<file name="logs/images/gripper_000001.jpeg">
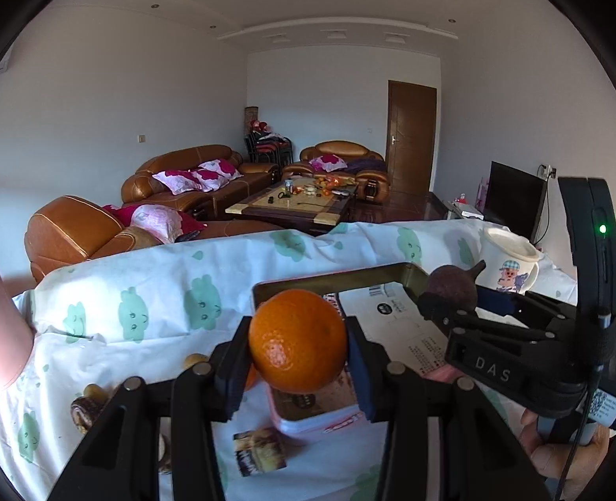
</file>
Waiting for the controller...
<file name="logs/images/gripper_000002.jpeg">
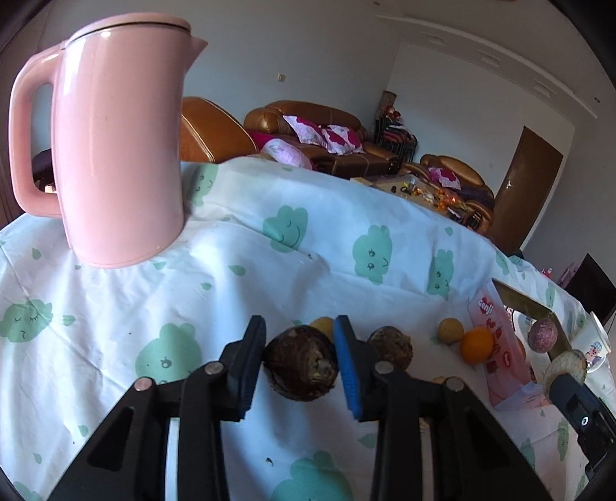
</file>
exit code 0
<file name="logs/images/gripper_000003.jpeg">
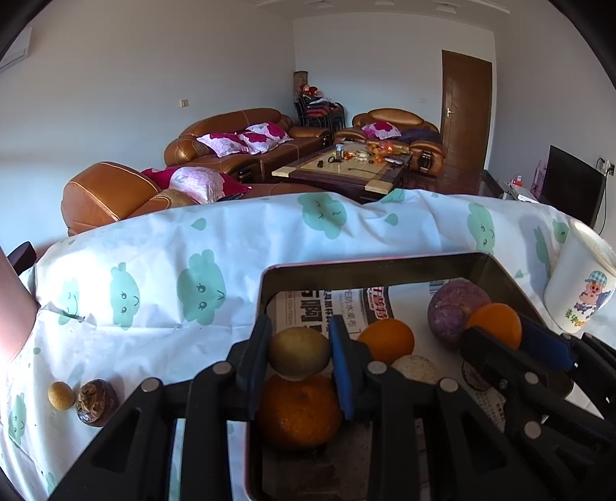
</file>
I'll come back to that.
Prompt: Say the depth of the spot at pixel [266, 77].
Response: It's about 3038 millimetres away.

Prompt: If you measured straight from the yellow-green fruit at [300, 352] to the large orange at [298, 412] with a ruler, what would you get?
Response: That's roughly 32 millimetres.

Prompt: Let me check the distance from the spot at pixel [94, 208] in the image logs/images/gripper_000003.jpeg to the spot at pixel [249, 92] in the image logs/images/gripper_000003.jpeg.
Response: Looks like 2947 millimetres.

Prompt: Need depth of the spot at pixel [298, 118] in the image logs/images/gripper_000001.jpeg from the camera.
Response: Looks like 3948 millimetres.

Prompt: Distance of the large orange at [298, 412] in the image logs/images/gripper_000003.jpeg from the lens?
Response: Looks like 94 millimetres.

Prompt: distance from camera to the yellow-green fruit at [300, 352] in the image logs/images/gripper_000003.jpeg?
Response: Roughly 96 millimetres from the viewpoint.

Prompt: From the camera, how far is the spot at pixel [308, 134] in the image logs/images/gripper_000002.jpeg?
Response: Estimated at 2113 millimetres.

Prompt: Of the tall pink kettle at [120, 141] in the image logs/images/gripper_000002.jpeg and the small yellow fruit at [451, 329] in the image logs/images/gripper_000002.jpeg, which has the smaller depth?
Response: Going with the tall pink kettle.

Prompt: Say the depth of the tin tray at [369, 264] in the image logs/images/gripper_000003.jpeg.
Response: Around 176 millimetres.

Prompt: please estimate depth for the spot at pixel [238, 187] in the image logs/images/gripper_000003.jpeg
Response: 1366 millimetres.

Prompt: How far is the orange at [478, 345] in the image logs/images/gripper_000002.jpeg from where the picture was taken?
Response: Close to 169 millimetres.

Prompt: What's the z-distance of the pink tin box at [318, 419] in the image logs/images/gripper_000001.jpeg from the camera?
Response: Somewhere near 119 millimetres.

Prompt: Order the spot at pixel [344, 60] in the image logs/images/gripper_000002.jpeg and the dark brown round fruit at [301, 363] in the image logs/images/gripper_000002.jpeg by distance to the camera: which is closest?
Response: It looks like the dark brown round fruit at [301, 363] in the image logs/images/gripper_000002.jpeg is nearer.

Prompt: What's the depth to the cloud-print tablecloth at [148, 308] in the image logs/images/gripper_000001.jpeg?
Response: Roughly 226 millimetres.

